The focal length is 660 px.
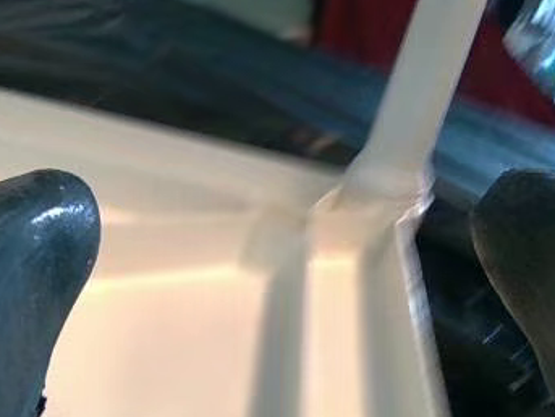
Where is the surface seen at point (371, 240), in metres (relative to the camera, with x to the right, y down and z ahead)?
(0.048, 0.016, 0.343)

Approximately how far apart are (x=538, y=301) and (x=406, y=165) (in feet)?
0.961

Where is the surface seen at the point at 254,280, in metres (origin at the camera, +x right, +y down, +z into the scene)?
(-0.010, 0.031, 0.291)

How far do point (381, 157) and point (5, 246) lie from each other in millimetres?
323

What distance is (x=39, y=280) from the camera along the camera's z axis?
77 mm

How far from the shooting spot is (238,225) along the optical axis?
0.308 metres

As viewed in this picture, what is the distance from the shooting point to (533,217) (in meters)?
0.092

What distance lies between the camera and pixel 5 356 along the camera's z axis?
2.70 inches

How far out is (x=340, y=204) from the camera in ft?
1.167

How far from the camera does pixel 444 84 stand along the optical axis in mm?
366

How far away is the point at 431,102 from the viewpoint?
0.369m

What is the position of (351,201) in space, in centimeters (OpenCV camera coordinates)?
(4.0, -0.4, 36.1)

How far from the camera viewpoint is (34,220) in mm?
77

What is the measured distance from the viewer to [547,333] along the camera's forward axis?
0.088 metres

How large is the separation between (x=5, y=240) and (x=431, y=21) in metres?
0.326
